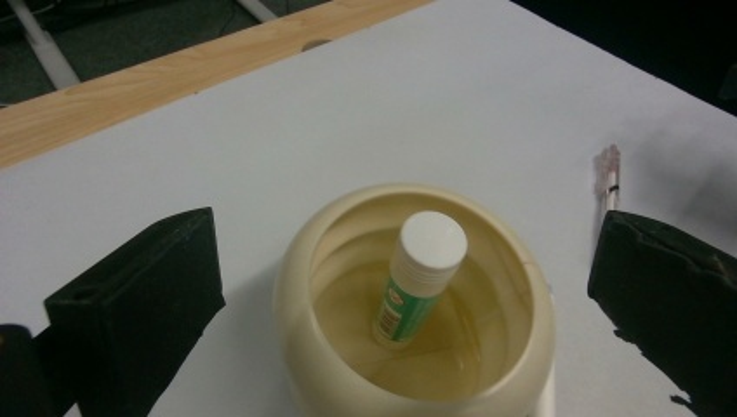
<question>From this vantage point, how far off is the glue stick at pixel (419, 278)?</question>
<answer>It's roughly 14.2 centimeters from the lens.</answer>
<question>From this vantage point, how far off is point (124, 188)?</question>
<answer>It's roughly 25.7 centimeters from the lens.</answer>
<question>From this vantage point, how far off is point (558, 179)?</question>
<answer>It's roughly 30.5 centimeters from the lens.</answer>
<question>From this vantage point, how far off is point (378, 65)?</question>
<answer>It's roughly 37.3 centimeters from the lens.</answer>
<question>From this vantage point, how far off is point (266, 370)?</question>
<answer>It's roughly 19.9 centimeters from the lens.</answer>
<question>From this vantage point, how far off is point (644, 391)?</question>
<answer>It's roughly 21.2 centimeters from the lens.</answer>
